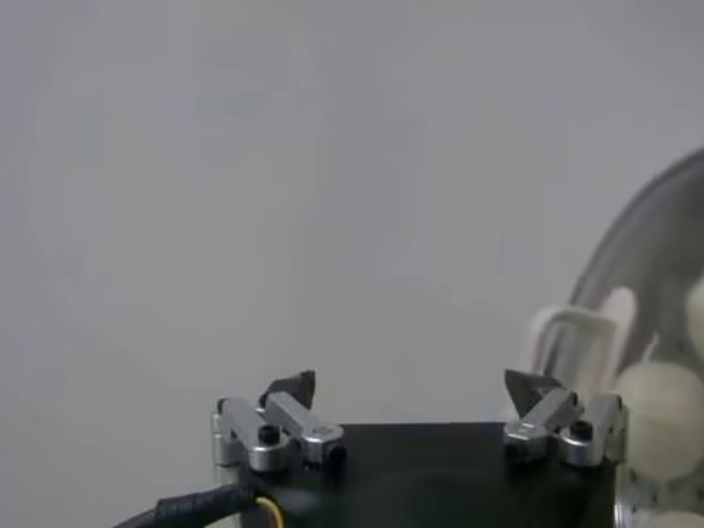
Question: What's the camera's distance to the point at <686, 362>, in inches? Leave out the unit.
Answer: 11.0

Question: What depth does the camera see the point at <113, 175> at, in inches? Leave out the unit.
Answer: 23.7

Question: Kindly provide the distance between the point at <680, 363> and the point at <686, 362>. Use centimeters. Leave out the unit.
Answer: 0.3

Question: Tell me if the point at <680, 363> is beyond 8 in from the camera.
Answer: Yep

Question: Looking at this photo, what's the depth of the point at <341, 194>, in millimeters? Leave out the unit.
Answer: 573

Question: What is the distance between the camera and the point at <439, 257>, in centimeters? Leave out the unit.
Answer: 56.1

